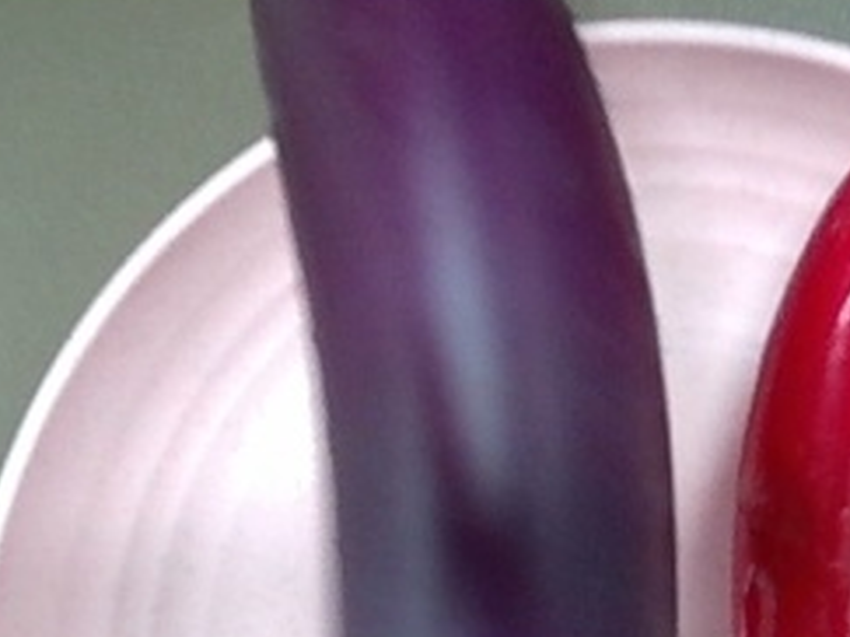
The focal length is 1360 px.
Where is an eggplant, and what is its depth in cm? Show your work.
Pixel: (459, 481)
Endpoints: (333, 499), (668, 475)
Apparent size = √((668 − 333)² + (499 − 475)²) = 336 px
Actual size ≈ 3.9 cm
Distance from the camera = focal length × actual size ÷ apparent size = 1360 × 3.9 ÷ 336 = 15.8 cm
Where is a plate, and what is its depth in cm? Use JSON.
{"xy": [166, 554], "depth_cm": 20.9}
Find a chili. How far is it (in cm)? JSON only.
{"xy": [844, 554], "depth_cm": 19.3}
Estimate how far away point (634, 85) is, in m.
0.193
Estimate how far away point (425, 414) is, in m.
0.148
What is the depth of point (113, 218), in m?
0.226
